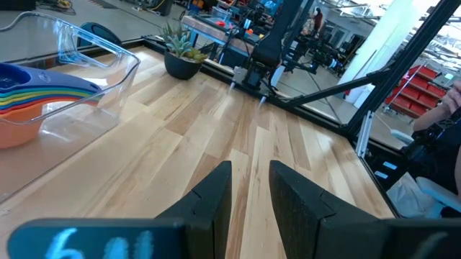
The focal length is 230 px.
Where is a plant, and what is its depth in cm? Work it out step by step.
Location: (178, 46)
Edges: (167, 46), (190, 46)
Size in pixels = 190 - 167 = 23 px
Actual size ≈ 5.8 cm
Distance = focal length * actual size / size in pixels = 230 * 5.8 / 23 = 58.0 cm
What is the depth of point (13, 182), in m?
0.23
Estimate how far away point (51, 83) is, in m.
0.26
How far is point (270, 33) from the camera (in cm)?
65.8
